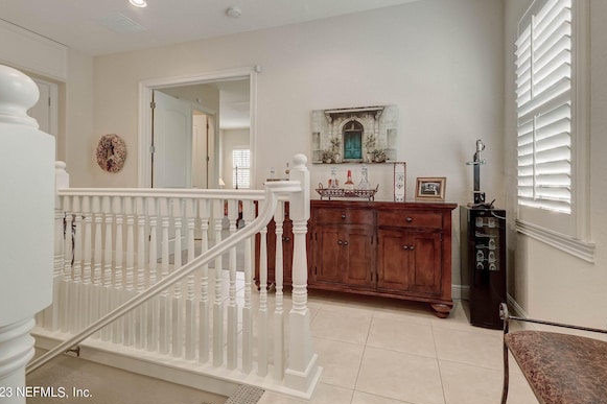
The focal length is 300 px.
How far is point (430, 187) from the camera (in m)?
2.727
